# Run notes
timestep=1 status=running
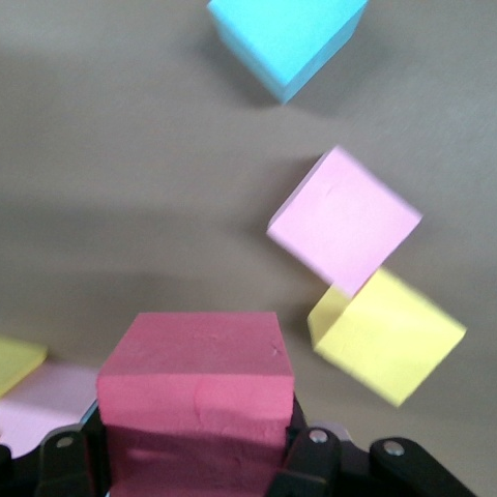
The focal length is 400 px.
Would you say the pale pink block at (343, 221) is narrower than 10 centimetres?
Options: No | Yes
Yes
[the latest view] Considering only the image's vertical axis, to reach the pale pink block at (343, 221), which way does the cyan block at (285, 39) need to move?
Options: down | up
down
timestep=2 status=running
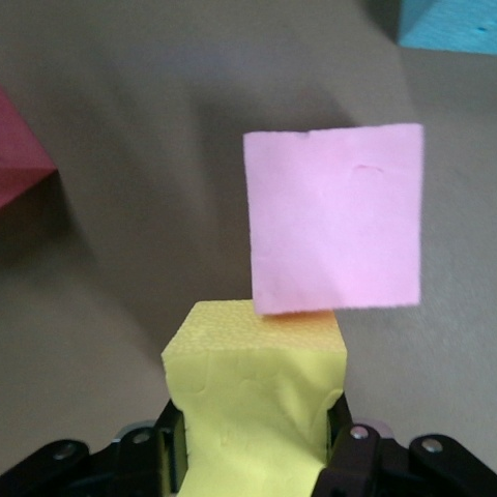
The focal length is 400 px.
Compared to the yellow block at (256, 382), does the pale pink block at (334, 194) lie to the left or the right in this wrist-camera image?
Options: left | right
right
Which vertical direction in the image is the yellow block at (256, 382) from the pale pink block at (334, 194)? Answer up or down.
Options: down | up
down
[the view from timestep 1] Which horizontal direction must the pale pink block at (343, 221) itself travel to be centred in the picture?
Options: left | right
left
